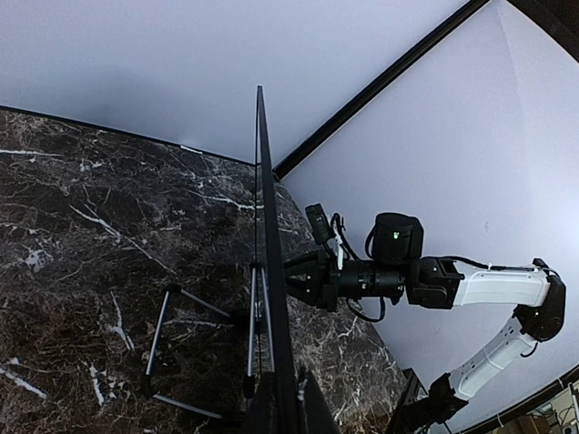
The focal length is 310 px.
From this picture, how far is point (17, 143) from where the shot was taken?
29.4cm

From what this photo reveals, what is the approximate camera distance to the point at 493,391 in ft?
2.113

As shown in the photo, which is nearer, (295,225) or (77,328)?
(77,328)

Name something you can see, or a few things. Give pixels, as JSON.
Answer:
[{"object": "wire stand", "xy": [157, 334]}]

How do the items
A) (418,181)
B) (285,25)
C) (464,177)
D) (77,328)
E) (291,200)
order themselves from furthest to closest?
(291,200)
(418,181)
(464,177)
(285,25)
(77,328)

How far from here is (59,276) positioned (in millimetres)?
262

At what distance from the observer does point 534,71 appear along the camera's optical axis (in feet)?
2.025

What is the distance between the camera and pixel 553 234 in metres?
0.606

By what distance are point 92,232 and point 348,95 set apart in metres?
0.762

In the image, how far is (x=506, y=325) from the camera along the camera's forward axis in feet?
1.503

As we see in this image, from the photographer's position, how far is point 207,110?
0.625 meters

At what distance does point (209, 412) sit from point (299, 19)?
66.2cm

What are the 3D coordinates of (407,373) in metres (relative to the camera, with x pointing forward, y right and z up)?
(0.747, 0.328, -0.430)

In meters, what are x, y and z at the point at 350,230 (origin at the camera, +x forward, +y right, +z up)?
(0.904, 0.177, -0.040)

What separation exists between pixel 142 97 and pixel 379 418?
764 mm

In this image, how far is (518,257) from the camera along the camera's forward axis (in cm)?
65.7

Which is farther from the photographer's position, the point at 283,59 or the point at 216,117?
the point at 216,117

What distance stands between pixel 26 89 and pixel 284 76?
526 mm
